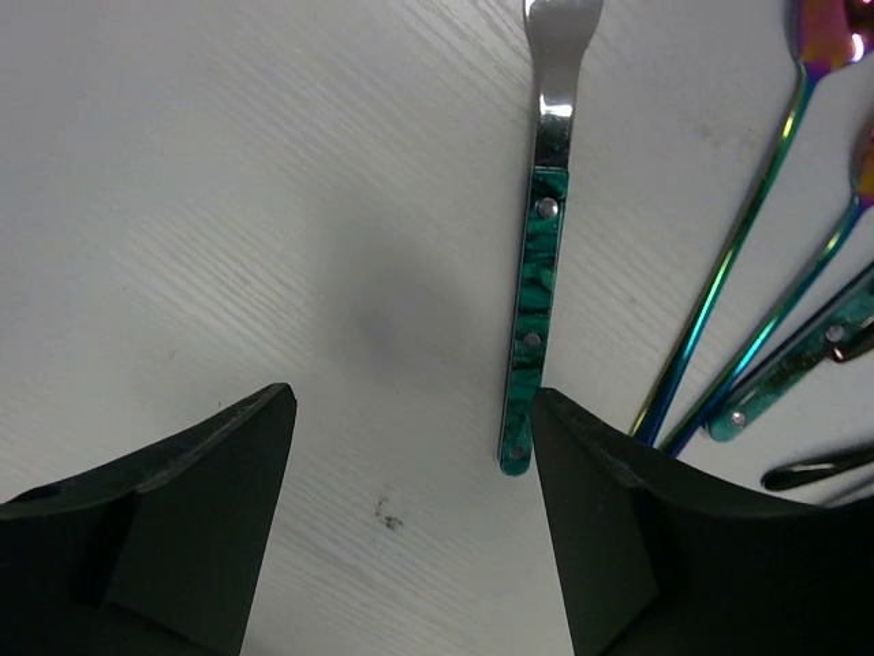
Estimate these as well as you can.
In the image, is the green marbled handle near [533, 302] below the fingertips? No
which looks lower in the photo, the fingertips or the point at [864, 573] The point at [864, 573]
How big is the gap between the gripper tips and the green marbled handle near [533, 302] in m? Around 0.057 m
